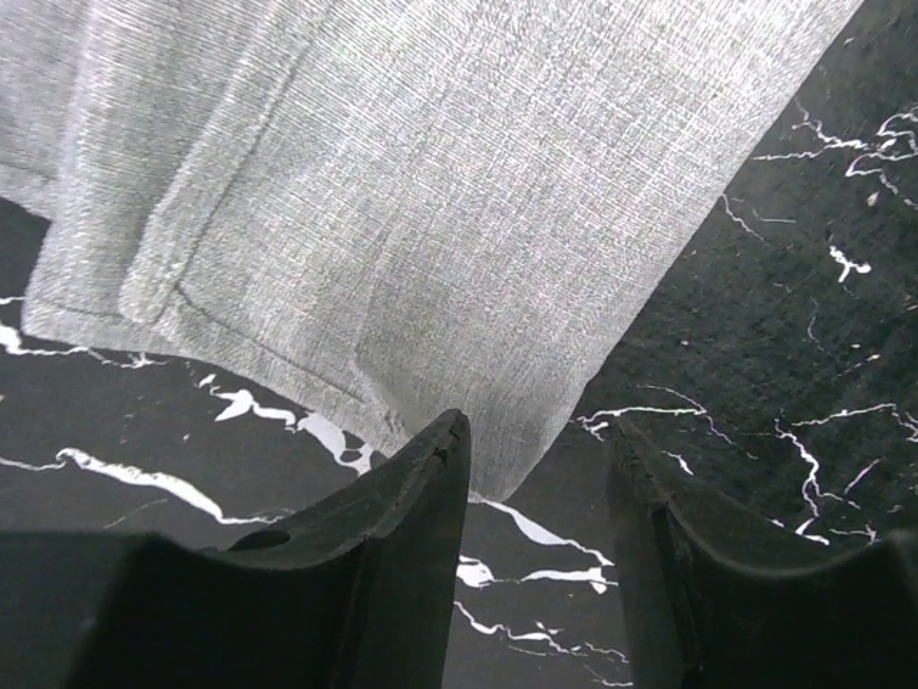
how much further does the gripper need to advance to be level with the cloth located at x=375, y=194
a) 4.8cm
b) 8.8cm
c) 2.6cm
a
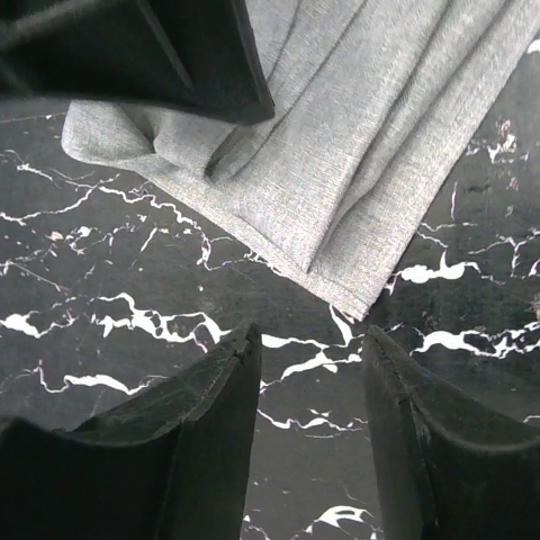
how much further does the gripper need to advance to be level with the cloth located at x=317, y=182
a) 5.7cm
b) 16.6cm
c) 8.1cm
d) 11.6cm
c
